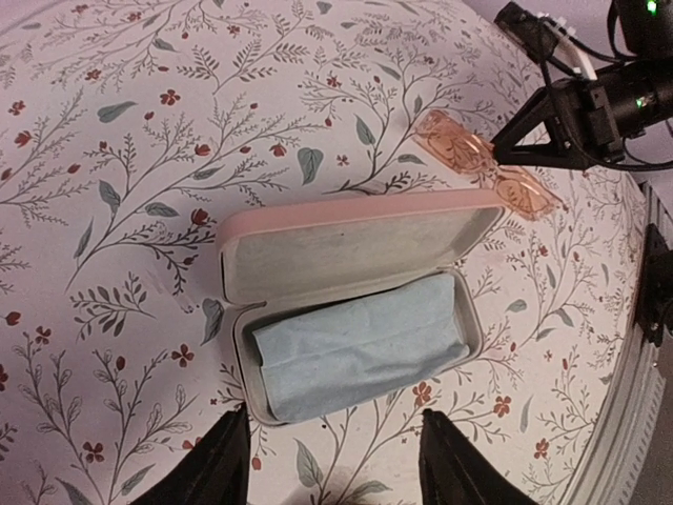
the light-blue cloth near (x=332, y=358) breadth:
6 cm
